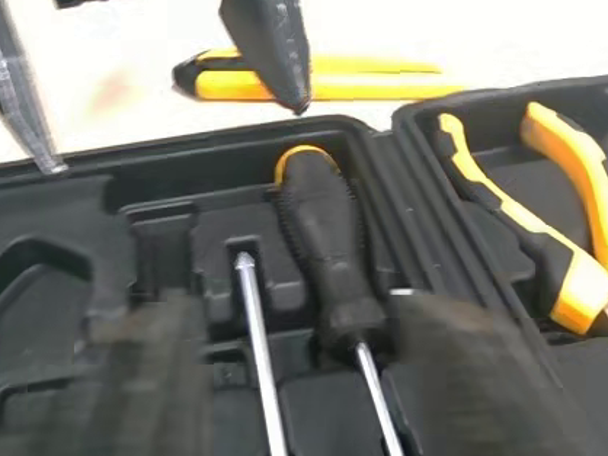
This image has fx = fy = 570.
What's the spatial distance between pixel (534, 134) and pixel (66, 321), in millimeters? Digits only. 175
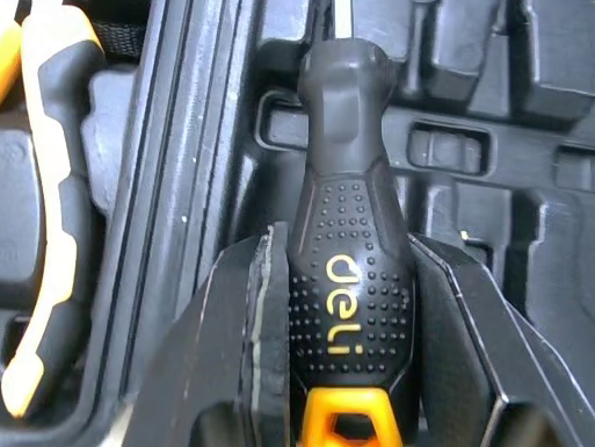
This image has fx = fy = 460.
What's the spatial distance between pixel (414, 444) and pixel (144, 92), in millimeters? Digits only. 93
